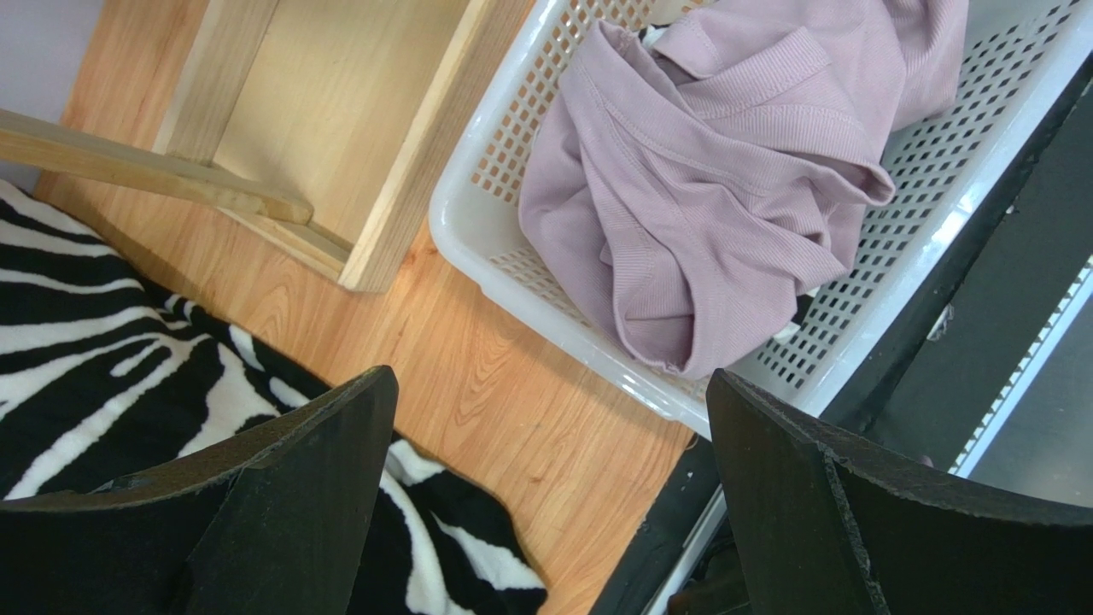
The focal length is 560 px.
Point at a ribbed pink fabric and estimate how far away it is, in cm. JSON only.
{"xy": [704, 178], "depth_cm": 30.2}
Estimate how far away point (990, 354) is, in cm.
36.5
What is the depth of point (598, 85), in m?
0.295
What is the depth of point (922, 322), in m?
0.376
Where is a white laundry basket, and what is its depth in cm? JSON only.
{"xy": [950, 155], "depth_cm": 30.9}
